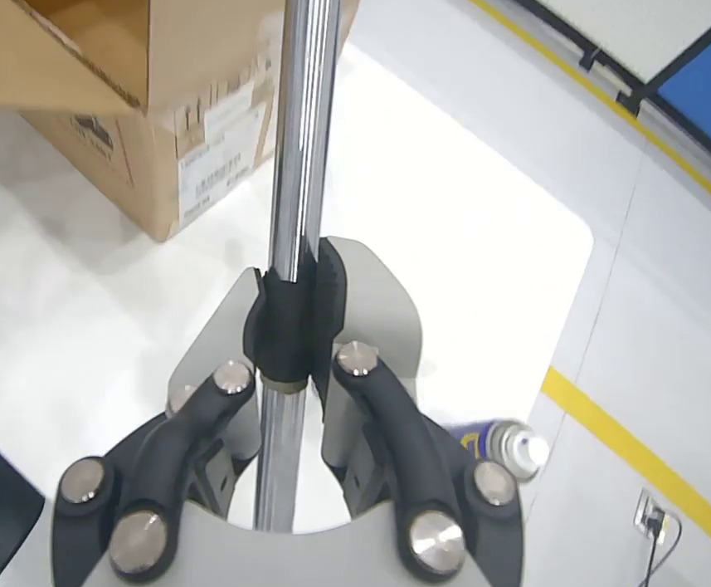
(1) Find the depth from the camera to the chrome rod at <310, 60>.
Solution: 3.9 in
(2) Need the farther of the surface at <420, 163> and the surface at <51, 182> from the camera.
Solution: the surface at <420, 163>
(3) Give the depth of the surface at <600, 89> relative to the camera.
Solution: 76.6 in
